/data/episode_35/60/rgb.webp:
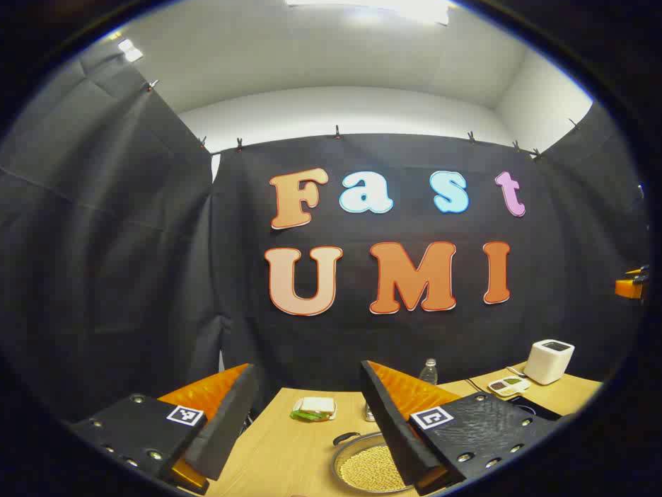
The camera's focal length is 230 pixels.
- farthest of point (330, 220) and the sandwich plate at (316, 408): Point (330, 220)
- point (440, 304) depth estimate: 85 centimetres
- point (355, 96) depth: 135 centimetres
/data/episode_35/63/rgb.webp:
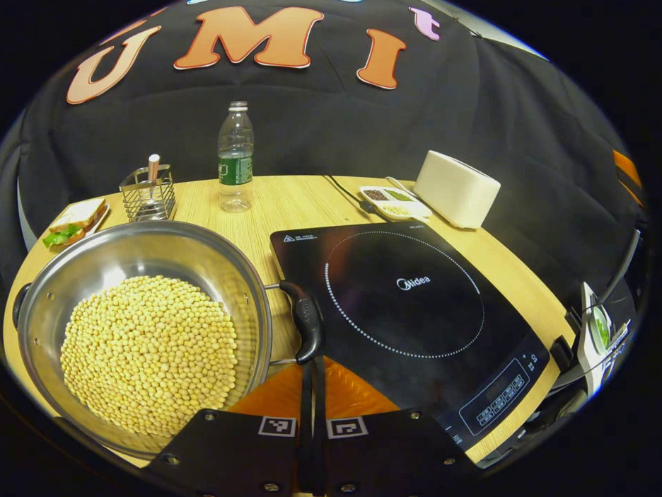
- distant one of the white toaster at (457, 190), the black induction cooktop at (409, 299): The white toaster
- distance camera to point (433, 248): 30 centimetres
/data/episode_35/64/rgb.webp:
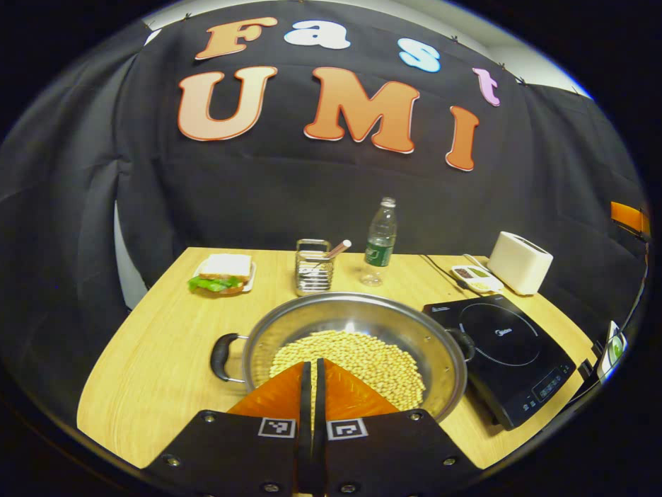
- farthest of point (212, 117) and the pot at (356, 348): Point (212, 117)
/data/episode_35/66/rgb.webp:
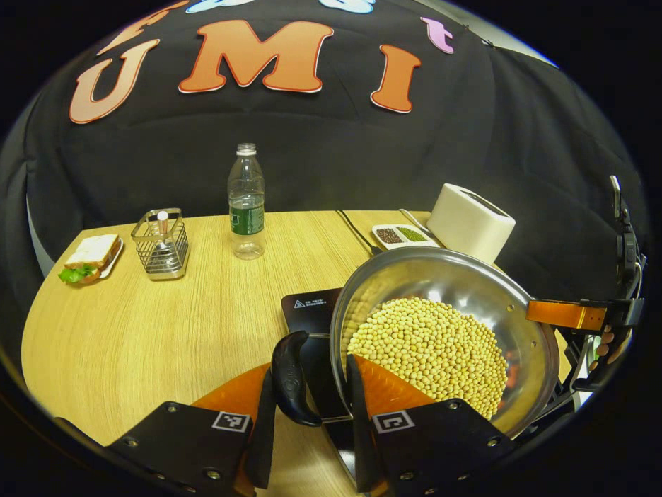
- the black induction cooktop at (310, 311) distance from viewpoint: 25 centimetres
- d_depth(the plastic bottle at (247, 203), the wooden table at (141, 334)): 13 centimetres
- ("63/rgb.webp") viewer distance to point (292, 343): 20 centimetres
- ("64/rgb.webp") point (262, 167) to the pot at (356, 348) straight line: 63 centimetres
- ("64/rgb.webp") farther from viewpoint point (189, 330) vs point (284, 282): Point (284, 282)
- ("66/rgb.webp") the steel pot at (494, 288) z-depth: 23 centimetres
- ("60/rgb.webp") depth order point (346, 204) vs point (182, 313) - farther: Point (346, 204)
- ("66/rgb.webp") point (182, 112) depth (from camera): 38 centimetres
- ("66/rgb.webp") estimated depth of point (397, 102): 55 centimetres
